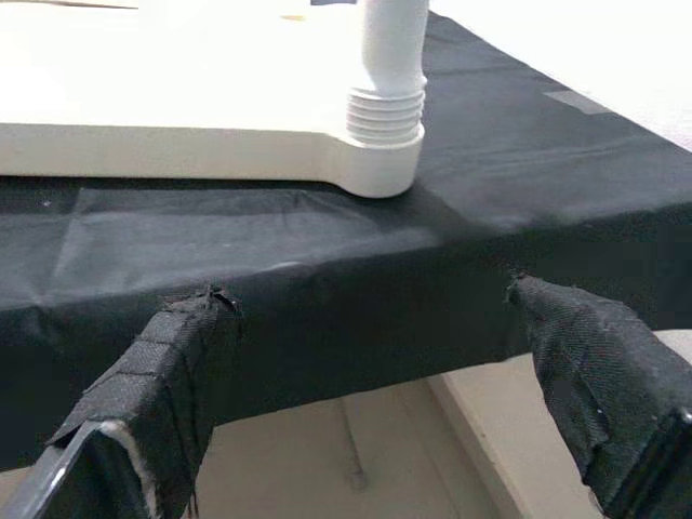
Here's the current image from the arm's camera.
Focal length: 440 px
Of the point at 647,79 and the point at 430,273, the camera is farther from the point at 647,79.
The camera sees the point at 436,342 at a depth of 9.8 inches.
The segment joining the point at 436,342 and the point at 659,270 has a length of 6.0 inches.
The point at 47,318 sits 7.8 inches from the camera.
